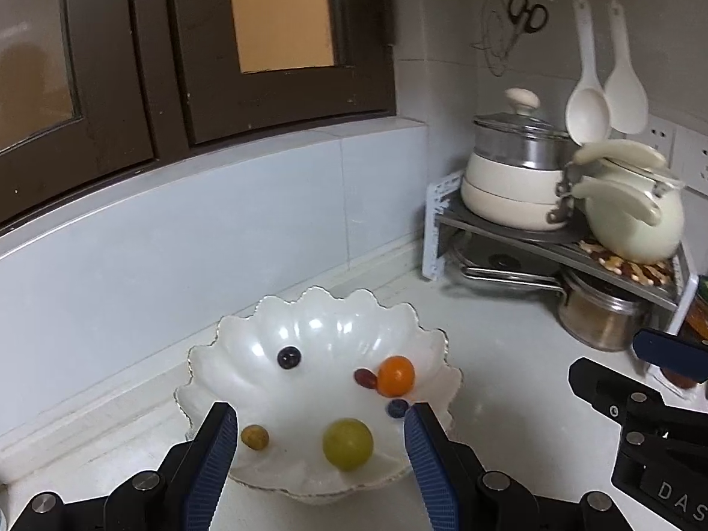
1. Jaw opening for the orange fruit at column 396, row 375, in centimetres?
approximately 4.0cm
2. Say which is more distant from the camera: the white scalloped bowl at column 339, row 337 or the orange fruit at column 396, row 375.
the white scalloped bowl
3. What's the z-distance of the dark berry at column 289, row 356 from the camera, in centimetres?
approximately 44.4cm
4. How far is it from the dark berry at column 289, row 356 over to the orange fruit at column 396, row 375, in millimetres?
approximately 133mm
